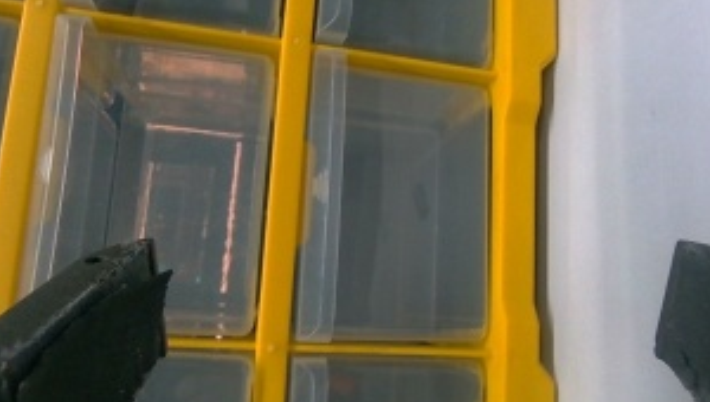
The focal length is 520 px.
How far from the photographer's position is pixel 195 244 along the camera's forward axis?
7.76 inches

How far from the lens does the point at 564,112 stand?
0.720 ft

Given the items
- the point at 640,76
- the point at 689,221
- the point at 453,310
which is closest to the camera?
the point at 689,221

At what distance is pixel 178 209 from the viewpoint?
0.649 ft

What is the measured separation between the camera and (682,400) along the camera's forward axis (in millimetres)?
146

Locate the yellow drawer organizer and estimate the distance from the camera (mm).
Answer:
(519, 178), 219 mm

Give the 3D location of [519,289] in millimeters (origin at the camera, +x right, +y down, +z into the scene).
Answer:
(68, 37, 210)

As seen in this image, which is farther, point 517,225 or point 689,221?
point 517,225

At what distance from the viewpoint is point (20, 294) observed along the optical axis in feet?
0.58

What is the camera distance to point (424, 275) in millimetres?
211

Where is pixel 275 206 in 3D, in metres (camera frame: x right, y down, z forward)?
(-0.031, 0.002, 0.200)

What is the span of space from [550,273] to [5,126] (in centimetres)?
21.7

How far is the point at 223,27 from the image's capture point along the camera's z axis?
0.21m

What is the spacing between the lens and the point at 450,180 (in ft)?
0.73

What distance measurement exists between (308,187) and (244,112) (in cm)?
4.1

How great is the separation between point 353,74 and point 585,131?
9.7 cm

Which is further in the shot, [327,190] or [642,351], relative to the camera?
[327,190]

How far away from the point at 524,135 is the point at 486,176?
0.02 metres
